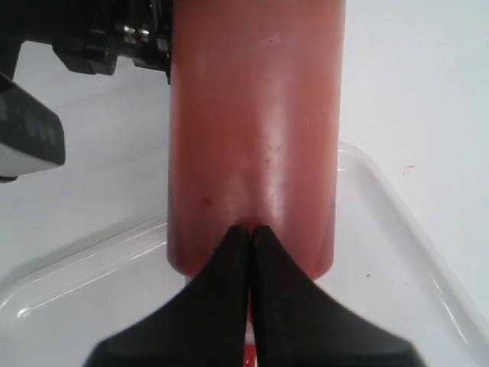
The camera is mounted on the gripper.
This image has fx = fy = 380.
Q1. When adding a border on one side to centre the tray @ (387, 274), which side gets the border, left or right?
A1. right

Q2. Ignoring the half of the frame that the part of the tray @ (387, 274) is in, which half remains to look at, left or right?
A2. left

